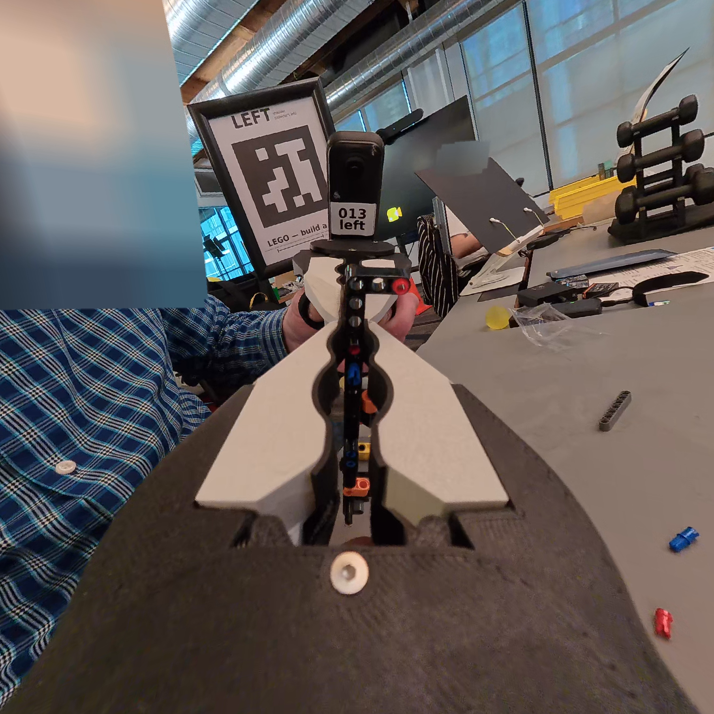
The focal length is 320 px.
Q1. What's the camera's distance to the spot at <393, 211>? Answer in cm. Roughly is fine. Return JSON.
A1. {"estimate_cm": 367}

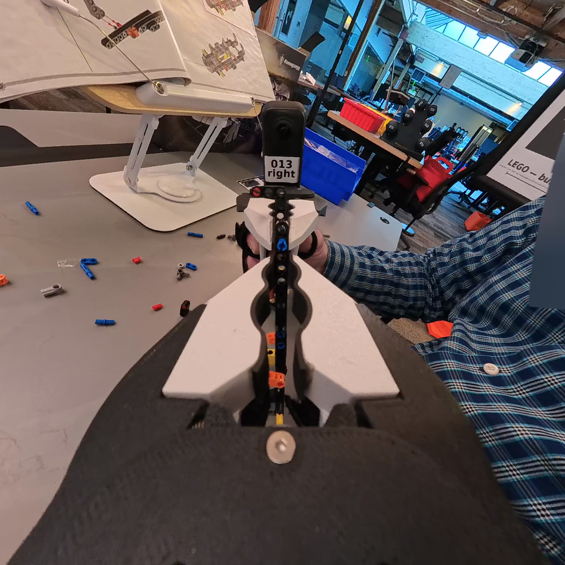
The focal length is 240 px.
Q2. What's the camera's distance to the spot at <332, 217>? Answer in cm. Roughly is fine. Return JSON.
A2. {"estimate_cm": 64}

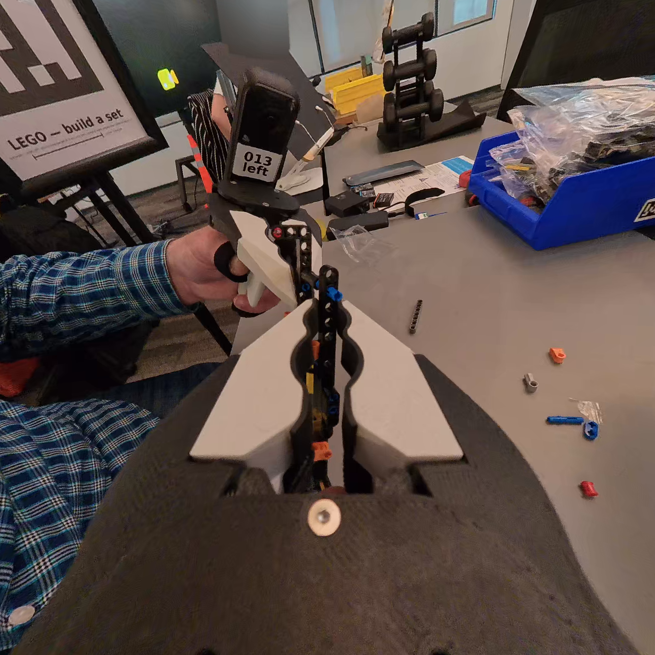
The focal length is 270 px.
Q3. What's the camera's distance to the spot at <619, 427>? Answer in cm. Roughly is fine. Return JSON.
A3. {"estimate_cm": 22}

